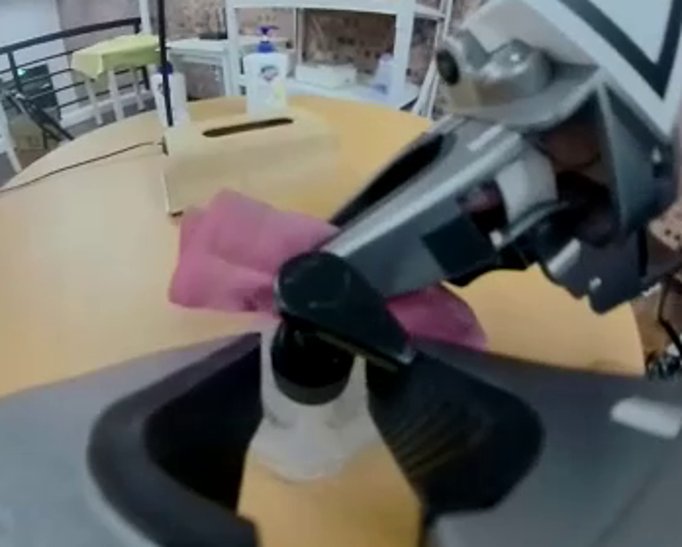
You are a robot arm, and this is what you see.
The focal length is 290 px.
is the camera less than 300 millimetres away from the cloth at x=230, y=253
Yes.
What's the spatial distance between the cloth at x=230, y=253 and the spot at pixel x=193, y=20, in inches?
~121.7 inches
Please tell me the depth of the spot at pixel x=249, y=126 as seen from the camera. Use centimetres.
That's 35.5 centimetres.
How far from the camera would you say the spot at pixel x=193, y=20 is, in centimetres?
The spot at pixel x=193, y=20 sits about 181.2 centimetres away.
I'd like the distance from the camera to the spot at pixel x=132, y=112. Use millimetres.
It's roughly 2216 millimetres from the lens.
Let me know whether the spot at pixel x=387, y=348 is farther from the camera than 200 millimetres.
No.
